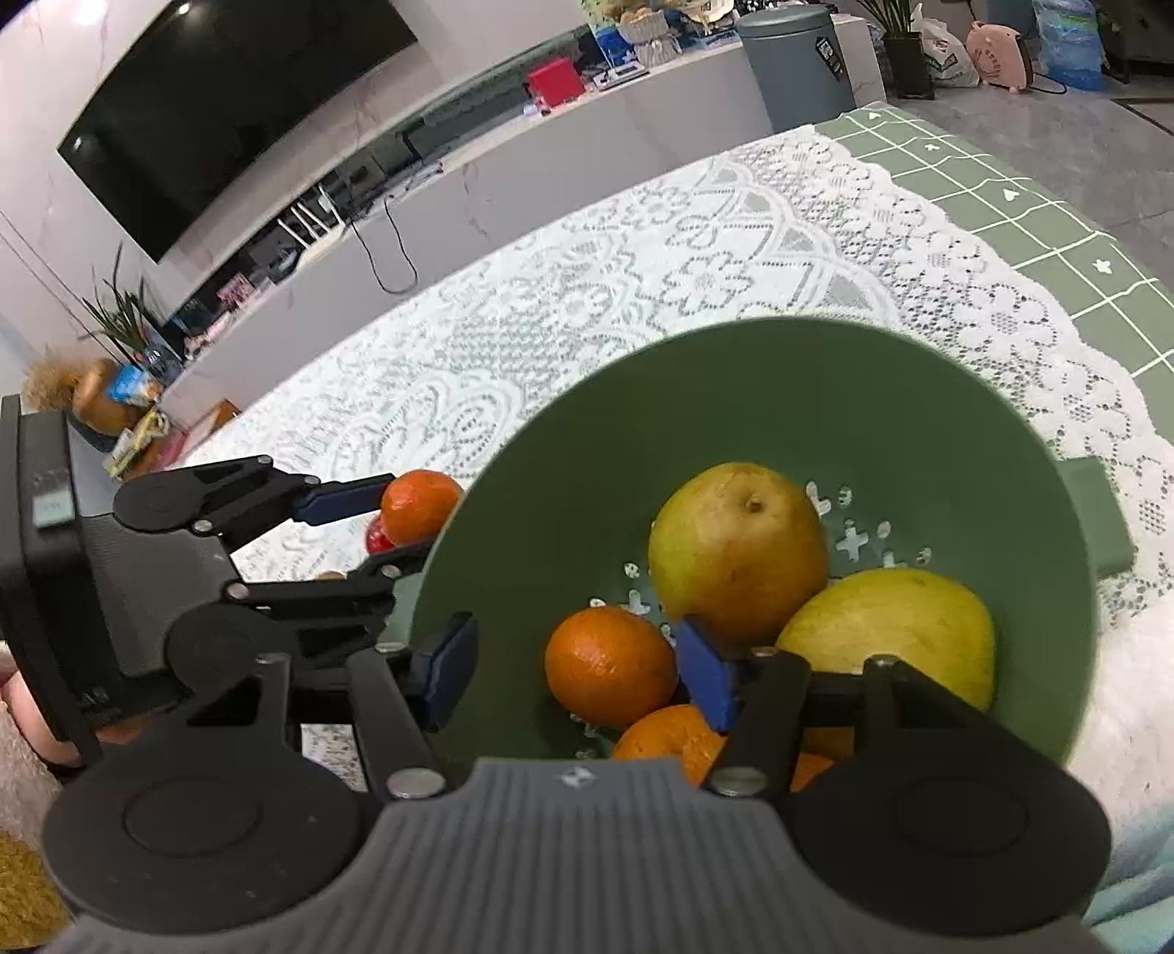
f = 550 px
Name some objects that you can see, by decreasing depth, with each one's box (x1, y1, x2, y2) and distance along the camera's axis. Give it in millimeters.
- red box: [528, 57, 585, 109], 1230 mm
- gray trash can: [736, 4, 855, 132], 902 mm
- white lace tablecloth: [189, 128, 1174, 831], 333 mm
- red fruit: [365, 515, 395, 555], 298 mm
- green plastic basket: [410, 318, 1133, 766], 165 mm
- yellow pear: [648, 462, 827, 647], 154 mm

